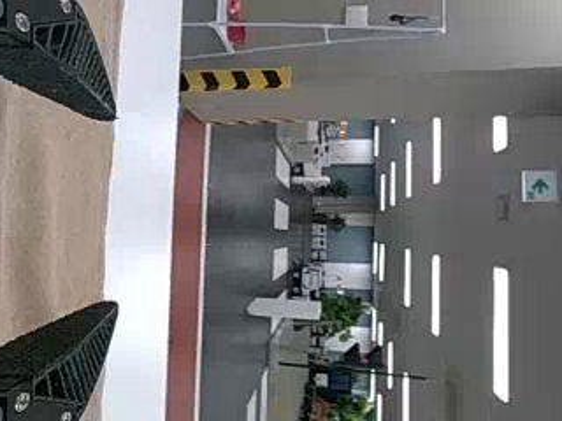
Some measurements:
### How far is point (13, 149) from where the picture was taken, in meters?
0.305 m

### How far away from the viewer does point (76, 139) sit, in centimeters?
37.8 cm

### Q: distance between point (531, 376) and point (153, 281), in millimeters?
3700 mm

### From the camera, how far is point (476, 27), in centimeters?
204.4 cm

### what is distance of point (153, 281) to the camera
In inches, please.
22.1 in

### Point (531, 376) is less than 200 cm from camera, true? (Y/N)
N

